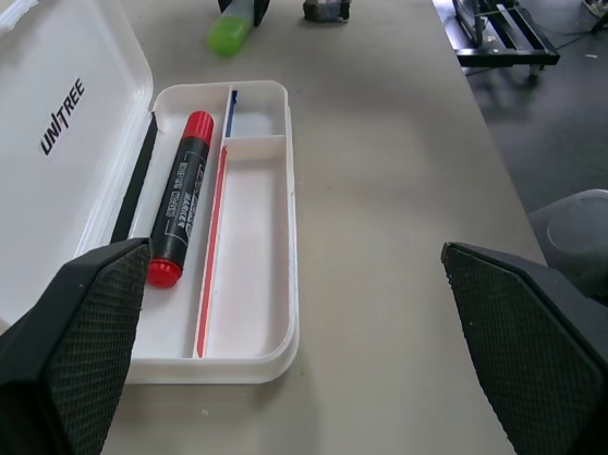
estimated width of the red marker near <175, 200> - 15 millimeters.
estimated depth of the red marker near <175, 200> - 184 millimeters.
